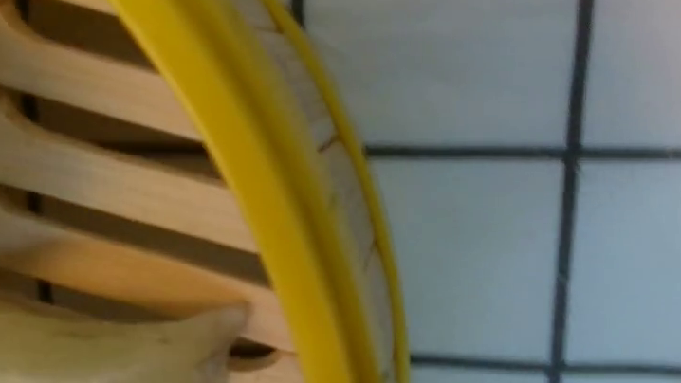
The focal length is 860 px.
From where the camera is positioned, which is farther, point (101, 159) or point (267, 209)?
point (101, 159)

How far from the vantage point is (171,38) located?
8.0cm

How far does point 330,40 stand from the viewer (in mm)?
152

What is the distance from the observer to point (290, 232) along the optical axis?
84mm

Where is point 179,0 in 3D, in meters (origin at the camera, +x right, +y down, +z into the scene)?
(-0.015, -0.017, 0.080)

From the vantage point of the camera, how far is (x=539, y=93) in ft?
0.497

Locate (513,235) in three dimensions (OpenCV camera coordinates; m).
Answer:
(0.031, 0.008, 0.156)

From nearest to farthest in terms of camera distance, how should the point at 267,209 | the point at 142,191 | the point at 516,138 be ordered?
1. the point at 267,209
2. the point at 142,191
3. the point at 516,138

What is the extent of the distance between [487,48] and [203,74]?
0.265ft

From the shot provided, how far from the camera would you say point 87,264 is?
13.4 centimetres

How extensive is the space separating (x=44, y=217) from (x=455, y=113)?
0.071 meters

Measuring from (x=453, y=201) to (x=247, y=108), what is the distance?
80 millimetres

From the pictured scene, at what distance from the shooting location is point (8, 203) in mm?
135

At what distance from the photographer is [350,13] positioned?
151mm

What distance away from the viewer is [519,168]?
154mm

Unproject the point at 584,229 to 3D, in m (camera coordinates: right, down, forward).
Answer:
(0.044, 0.007, 0.155)

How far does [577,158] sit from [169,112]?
0.235 feet

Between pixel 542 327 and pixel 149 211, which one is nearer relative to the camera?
pixel 149 211

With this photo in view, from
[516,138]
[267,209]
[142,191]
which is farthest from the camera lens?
[516,138]

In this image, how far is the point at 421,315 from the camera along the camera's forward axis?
16.0 cm

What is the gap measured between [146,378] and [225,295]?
1.7 cm

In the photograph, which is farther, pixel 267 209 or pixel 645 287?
pixel 645 287
